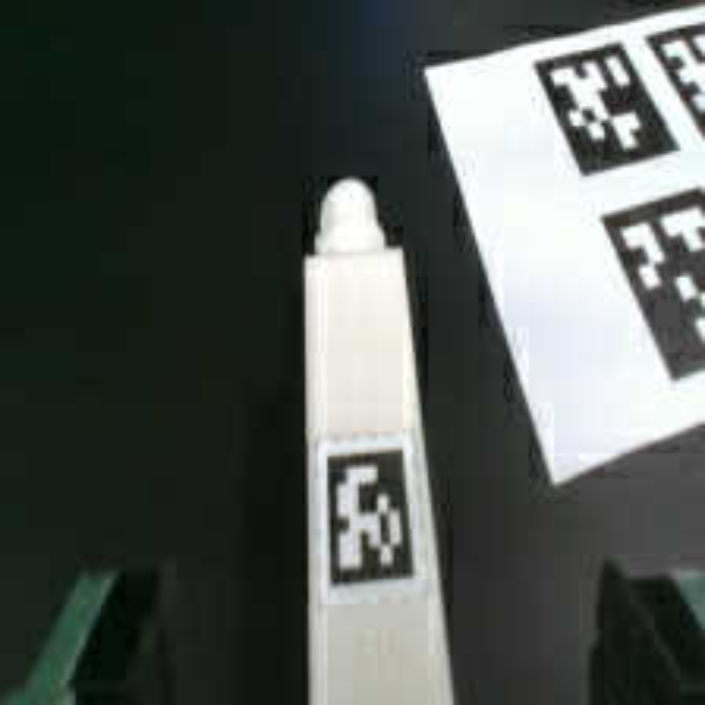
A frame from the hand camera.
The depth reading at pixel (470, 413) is 17 centimetres.
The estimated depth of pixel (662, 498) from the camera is 16 centimetres.
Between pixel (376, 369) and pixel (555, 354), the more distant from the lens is pixel (555, 354).
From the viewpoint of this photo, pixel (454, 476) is 16 centimetres away.
